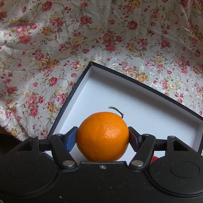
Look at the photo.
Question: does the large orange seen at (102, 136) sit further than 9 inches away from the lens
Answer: no

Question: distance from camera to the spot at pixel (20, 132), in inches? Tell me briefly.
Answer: The range from the camera to the spot at pixel (20, 132) is 10.7 inches.

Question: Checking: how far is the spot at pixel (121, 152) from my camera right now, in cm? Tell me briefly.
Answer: The camera sees the spot at pixel (121, 152) at a depth of 11.3 centimeters.

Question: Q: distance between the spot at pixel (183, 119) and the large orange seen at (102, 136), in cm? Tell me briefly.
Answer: Straight-line distance, the spot at pixel (183, 119) to the large orange seen at (102, 136): 23.3 centimeters.

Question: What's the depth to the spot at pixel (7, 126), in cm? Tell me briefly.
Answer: The z-distance from the camera to the spot at pixel (7, 126) is 23.8 centimeters.

